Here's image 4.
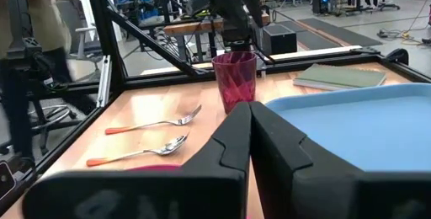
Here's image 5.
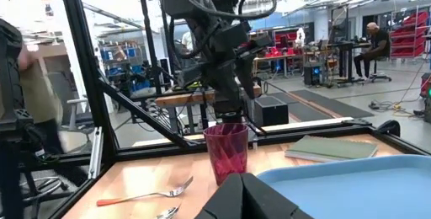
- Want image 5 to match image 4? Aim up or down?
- Down.
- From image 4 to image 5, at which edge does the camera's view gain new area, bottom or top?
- Top.
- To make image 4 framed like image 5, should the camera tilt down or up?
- Up.
